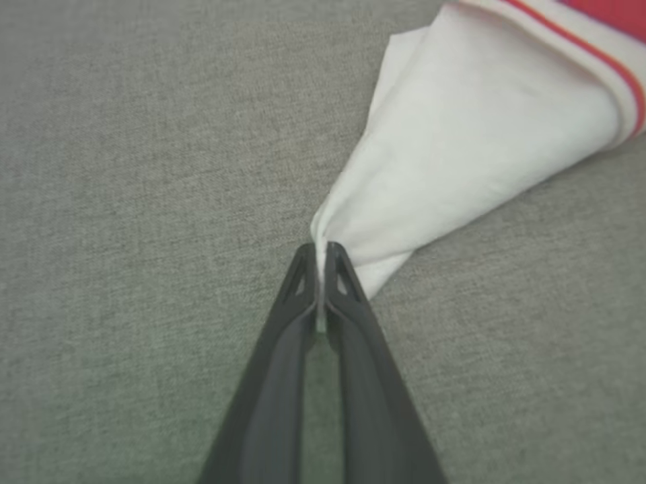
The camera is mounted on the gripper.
Depth of point 120,79 from the viewer, in m?
approx. 0.134 m

Taking 0.05 m as the threshold, is point 179,388 beyond it from the camera?
yep

What's the depth to point 427,323, in m?
approx. 0.102 m

How far is it from point 120,79 over to point 179,388, in m?
approx. 0.129 m

Roughly how far is point 427,323 from point 99,362 in the actual scene, in m?
approx. 0.102 m

how far point 509,149 from point 370,169
Measure in m.
approx. 0.044 m

What is the distance between the camera and point 99,362, in m?
approx. 0.098 m

